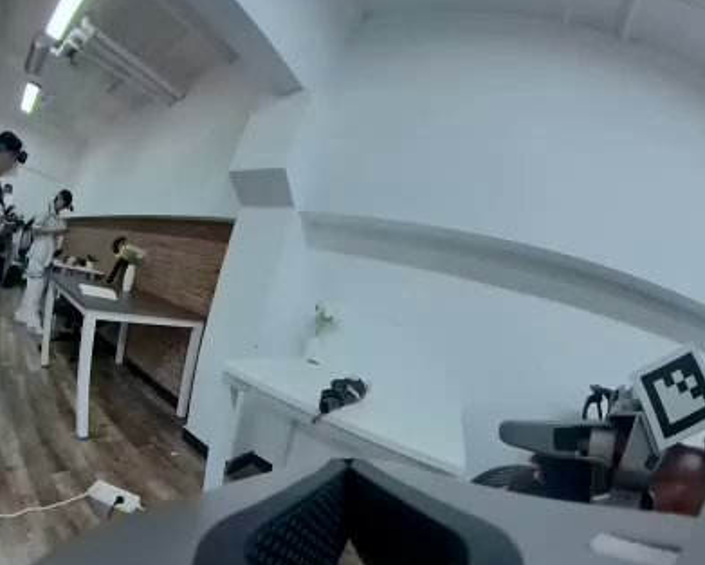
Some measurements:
**Question:** what is distance of the point at (422, 410) to the camera
I need it in feet. Use a full sentence.
**Answer:** The distance between the lens and the point at (422, 410) is 3.0 feet.

**Question:** please estimate depth for the point at (374, 199)
I need it in feet. Use a full sentence.
**Answer:** The camera sees the point at (374, 199) at a depth of 4.2 feet.

**Question:** What is the depth value of the point at (325, 175)? I need it in feet. Use a full sentence.
**Answer:** The photo places the point at (325, 175) at a depth of 4.6 feet.

**Question:** So how far away from us is the point at (377, 194) in this picture? I need it in feet. Use a full sentence.
**Answer:** Measured from the camera, the point at (377, 194) is 4.2 feet away.

**Question:** Which is nearer to the camera, would you say: the point at (457, 145) or the point at (105, 244)? Use a full sentence.
**Answer:** Of the point at (457, 145) and the point at (105, 244), the camera is closer to the point at (457, 145).

**Question:** From the camera, how far is the point at (359, 242)? I need it in feet. Use a full sentence.
**Answer:** The distance from the camera to the point at (359, 242) is 4.6 feet.

